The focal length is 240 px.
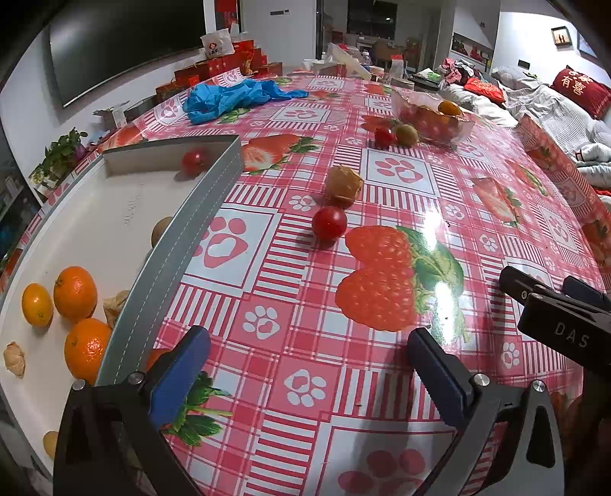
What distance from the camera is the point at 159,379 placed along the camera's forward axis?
0.204 ft

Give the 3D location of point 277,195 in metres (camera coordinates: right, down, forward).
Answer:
(-0.024, -0.051, 0.177)

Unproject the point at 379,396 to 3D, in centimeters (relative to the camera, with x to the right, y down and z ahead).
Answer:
(3.4, 6.5, 9.5)

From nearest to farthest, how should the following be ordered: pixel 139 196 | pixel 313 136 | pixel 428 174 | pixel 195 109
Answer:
pixel 139 196 < pixel 428 174 < pixel 313 136 < pixel 195 109

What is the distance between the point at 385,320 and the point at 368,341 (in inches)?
0.60

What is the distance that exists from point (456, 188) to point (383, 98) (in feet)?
1.046

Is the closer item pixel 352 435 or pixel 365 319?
pixel 352 435

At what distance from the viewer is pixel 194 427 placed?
0.083m

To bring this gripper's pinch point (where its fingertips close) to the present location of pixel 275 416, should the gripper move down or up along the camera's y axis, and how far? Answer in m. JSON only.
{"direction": "down", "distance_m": 0.036}

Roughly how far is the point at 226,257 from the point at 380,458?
142mm

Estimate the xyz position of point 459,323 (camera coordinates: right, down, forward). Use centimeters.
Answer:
(8.9, 3.7, 11.5)

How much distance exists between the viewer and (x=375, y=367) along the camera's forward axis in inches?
4.10

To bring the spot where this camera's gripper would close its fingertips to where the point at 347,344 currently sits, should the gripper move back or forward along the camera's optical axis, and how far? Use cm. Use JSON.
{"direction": "back", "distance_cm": 1.9}

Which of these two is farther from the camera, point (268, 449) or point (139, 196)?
point (139, 196)

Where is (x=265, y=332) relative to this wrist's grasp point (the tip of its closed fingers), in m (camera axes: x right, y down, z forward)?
(-0.021, 0.001, -0.015)

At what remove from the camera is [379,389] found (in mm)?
97

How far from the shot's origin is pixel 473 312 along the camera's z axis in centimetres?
11.9

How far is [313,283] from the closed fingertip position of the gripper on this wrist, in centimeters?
2.3

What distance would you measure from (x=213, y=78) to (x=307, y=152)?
1.319ft

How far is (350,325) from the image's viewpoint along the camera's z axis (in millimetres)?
117

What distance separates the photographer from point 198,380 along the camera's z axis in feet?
0.323

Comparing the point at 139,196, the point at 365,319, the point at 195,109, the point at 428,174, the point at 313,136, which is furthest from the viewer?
the point at 195,109

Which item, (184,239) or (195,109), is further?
(195,109)

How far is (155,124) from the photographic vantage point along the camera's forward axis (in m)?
0.280

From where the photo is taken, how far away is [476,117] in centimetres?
39.0

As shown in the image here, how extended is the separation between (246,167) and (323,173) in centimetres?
7.3

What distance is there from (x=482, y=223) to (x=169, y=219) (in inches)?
9.66
